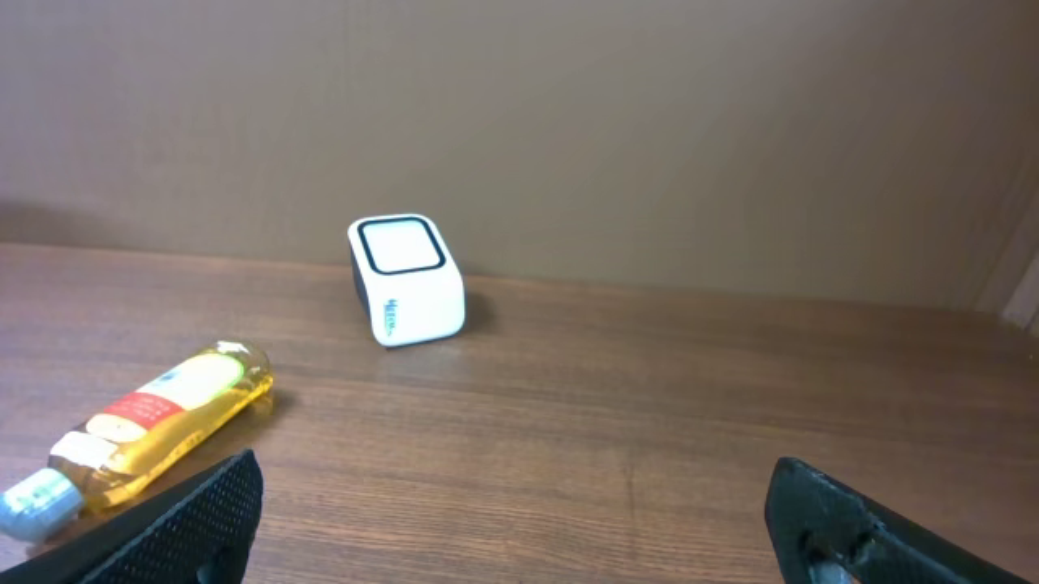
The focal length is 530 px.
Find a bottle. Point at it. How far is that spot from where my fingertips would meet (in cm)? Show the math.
Where the fingertips would meet: pixel (513, 483), depth ≈ 9.5 cm
Bottle: pixel (109, 456), depth ≈ 29.5 cm
Forward = object depth − fingertip depth = 29.5 − 9.5 = 20.0 cm
Right of the fingertips ≈ -22.9 cm
Down from the fingertips ≈ 6.0 cm
Straight-line distance = √(forward² + right² + down²) = √(20.0² + (-22.9)² + 6.0²) = 31.0 cm
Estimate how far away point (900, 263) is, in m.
0.585
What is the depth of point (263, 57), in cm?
54.4
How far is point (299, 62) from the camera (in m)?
0.544
